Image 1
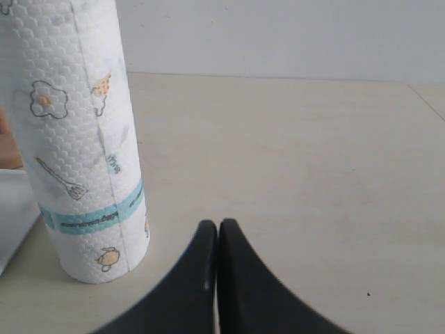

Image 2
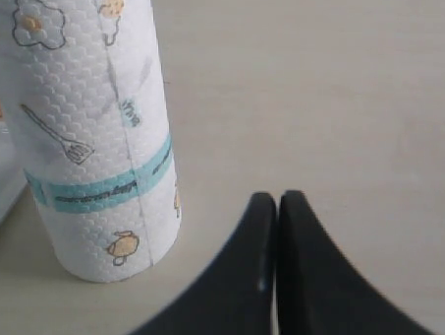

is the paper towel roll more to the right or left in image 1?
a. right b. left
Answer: b
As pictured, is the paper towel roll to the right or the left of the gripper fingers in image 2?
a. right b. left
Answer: b
